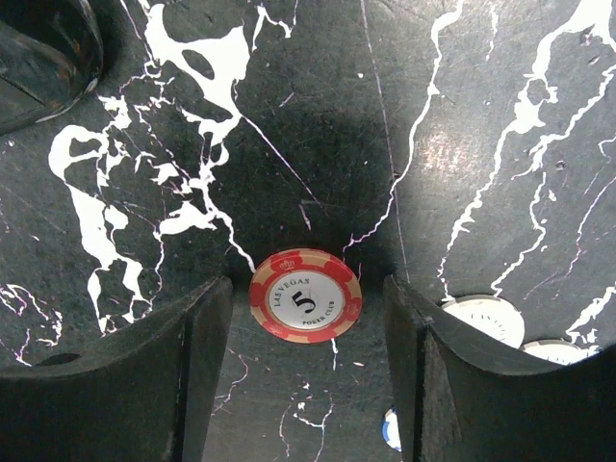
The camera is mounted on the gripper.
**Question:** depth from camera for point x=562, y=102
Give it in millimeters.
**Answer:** 115 mm.

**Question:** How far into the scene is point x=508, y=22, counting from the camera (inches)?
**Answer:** 4.2 in.

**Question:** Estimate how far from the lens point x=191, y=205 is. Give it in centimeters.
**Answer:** 13.7 cm.

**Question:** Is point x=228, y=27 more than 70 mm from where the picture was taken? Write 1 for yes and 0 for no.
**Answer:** 1

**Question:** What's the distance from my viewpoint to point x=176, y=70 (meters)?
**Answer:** 0.116 m.

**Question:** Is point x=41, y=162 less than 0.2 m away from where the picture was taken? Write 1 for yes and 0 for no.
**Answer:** 1

